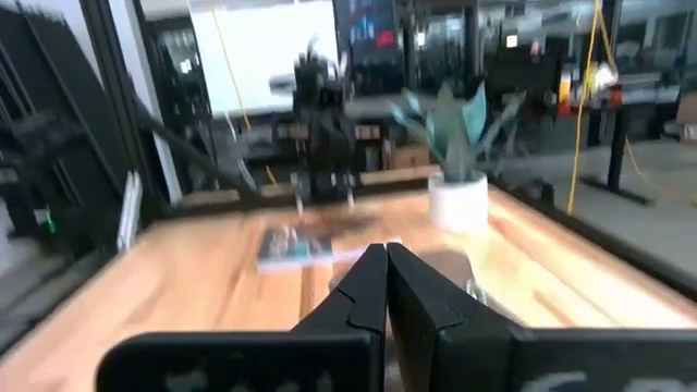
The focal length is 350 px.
[request] How far from the camera would you say the spot at pixel (136, 110) is in feet?
[reply] 2.1 ft, roughly.
[request] Is the separation between the spot at pixel (306, 106) and the camera under 0.9 ft?
[reply] nope
[request] 5 ft: is the spot at pixel (209, 60) farther than that from the camera?
[reply] yep
